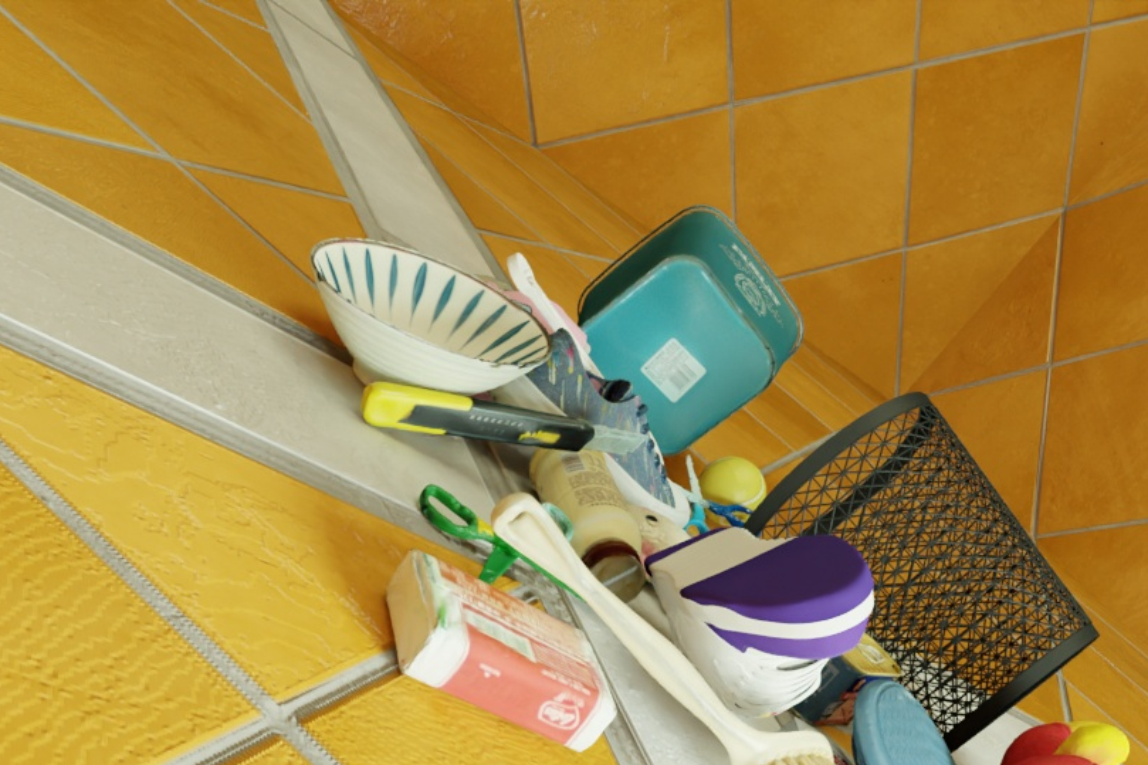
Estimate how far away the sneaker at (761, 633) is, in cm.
77.9
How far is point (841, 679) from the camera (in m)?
0.938
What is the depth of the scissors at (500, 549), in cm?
79.6
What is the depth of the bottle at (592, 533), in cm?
88.7
